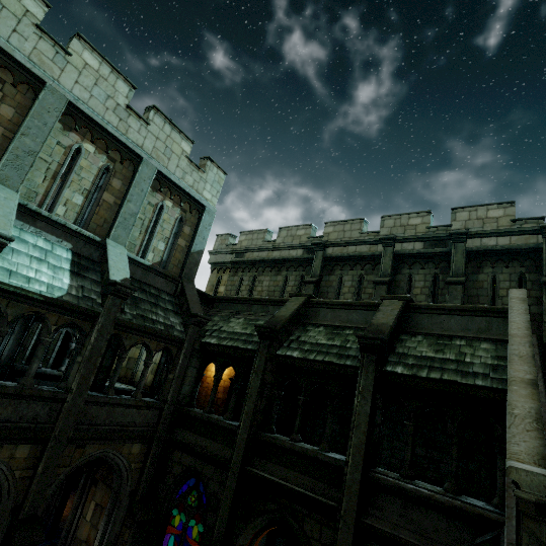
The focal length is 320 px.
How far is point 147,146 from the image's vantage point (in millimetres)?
12519

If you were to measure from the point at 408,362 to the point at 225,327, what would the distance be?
23.1 feet

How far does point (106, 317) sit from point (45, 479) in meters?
4.31

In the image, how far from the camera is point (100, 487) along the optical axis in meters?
11.8

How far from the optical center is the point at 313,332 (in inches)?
427

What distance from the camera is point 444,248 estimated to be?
12.9 meters

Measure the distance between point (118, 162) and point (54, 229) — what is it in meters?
3.24

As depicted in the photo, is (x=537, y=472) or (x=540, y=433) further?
(x=540, y=433)

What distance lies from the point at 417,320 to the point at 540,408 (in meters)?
5.61

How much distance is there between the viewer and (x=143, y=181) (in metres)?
12.3

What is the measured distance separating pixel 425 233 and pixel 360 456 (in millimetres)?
9759

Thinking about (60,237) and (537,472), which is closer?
(537,472)

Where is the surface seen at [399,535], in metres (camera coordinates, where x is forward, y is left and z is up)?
(6.40, -2.66, -5.52)

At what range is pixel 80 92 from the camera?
10757 mm

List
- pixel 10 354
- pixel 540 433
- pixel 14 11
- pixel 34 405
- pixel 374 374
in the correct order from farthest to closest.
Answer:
pixel 10 354, pixel 14 11, pixel 34 405, pixel 374 374, pixel 540 433

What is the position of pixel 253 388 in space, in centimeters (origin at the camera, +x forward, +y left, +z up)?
(989, 57, -358)

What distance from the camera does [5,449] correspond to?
26.4 ft

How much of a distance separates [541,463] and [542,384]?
3.47 meters

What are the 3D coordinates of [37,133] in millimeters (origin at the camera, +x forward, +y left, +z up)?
(9793, 6614, 3923)

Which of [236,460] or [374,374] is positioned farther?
[236,460]

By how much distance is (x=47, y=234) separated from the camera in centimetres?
1004

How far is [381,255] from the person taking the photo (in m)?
14.4

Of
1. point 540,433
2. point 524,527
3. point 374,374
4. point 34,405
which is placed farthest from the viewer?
point 34,405
